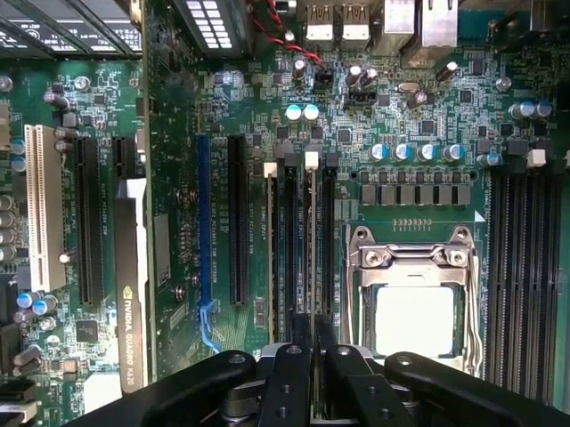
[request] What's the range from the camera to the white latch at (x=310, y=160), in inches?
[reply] 6.8 inches.
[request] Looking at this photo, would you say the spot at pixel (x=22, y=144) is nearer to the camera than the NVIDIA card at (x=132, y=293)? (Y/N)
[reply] N.
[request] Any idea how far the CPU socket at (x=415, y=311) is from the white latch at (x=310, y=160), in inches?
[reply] 3.9 inches.
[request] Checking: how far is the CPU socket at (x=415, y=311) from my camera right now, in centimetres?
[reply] 19.0 centimetres.
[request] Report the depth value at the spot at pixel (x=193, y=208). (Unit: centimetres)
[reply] 17.3 centimetres.
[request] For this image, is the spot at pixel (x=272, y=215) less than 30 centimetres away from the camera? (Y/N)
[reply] Y.
